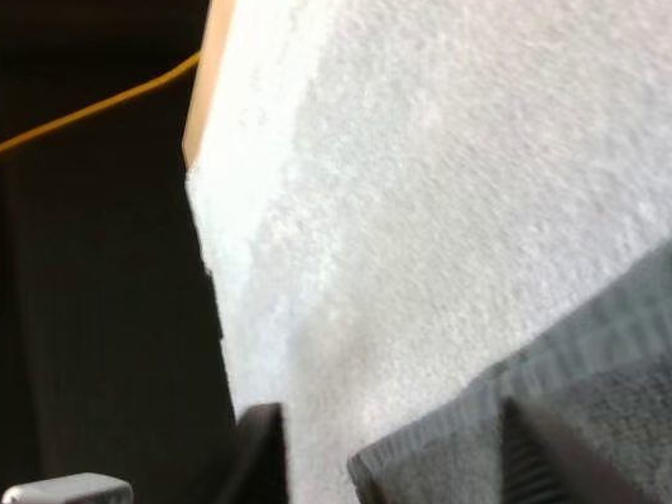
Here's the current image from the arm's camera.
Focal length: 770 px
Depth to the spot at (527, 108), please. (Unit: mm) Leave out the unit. 266
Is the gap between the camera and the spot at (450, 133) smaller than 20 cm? nope
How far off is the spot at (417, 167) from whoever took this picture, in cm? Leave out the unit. 34
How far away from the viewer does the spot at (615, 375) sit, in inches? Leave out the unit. 9
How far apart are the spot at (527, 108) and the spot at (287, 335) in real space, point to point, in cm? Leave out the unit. 31
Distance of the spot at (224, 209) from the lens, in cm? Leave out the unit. 66
